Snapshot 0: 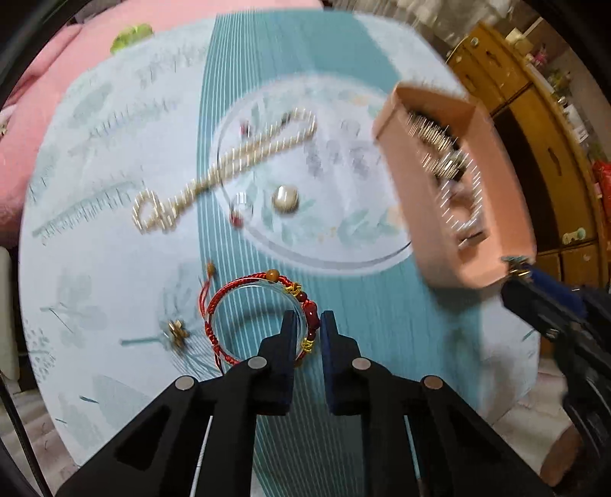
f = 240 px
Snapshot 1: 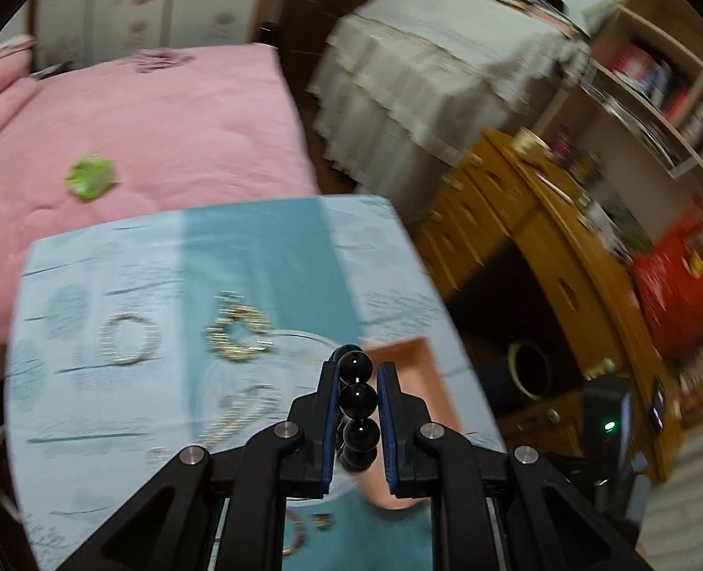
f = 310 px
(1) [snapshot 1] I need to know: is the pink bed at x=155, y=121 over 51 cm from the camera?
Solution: yes
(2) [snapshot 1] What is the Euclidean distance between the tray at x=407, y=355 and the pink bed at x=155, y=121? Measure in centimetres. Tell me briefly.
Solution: Just about 100.0 cm.
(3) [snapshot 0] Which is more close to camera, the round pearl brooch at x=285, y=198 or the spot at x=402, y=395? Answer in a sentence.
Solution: The spot at x=402, y=395 is in front.
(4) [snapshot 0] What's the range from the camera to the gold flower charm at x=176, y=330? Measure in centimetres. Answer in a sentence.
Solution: I'd estimate 15.0 cm.
